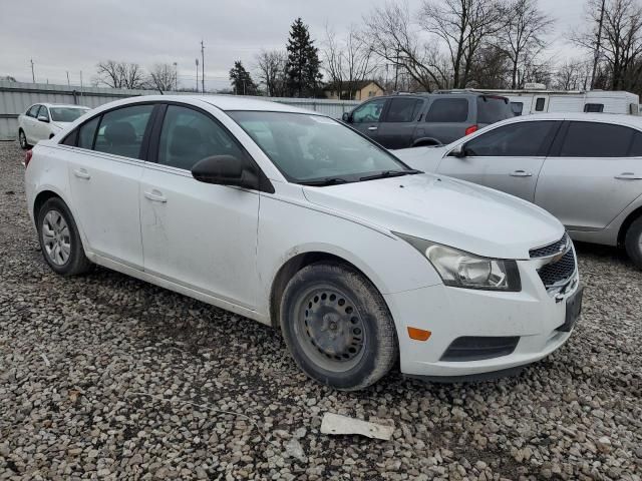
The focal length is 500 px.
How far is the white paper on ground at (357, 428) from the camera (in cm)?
252.3
